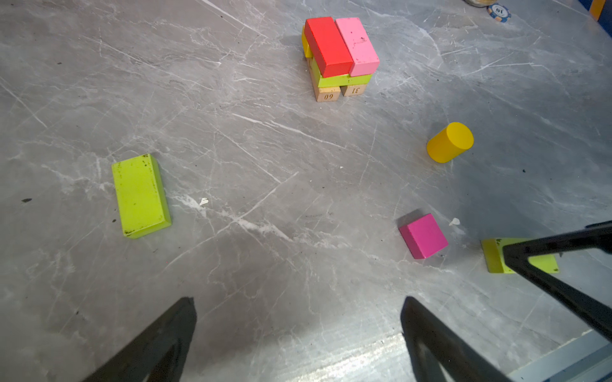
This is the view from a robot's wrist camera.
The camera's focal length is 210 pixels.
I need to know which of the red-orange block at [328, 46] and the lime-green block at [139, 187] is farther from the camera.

red-orange block

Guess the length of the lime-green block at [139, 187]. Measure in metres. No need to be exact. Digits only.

0.06

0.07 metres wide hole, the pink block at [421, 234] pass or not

yes

